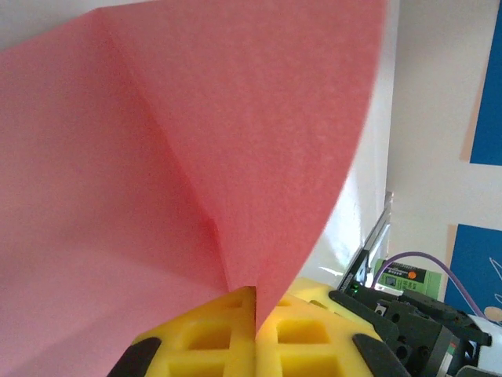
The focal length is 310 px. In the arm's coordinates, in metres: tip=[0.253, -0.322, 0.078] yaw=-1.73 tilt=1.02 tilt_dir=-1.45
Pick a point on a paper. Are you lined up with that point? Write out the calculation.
Paper: pixel (157, 157)
Going straight down, the gripper lands at: (129, 257)
Error right in the image ≈ 0.017 m
Error up in the image ≈ 0.039 m
Image right, in the arm's axes = (cos(yaw), sin(yaw)) = (cos(-1.73), sin(-1.73)) = (-0.159, -0.987)
Image up, in the arm's axes = (-sin(yaw), cos(yaw)) = (0.987, -0.159)
Move = error right × image right + error up × image up = 0.017 × (-0.159, -0.987) + 0.039 × (0.987, -0.159) = (0.036, -0.023) m
New position = tip + move = (0.253, -0.322) + (0.036, -0.023) = (0.289, -0.345) m
Length of the move = √(0.036² + (-0.023)²) = 0.043 m
Lined up (within 0.02 m)? 0.043 ≥ 0.02, so no
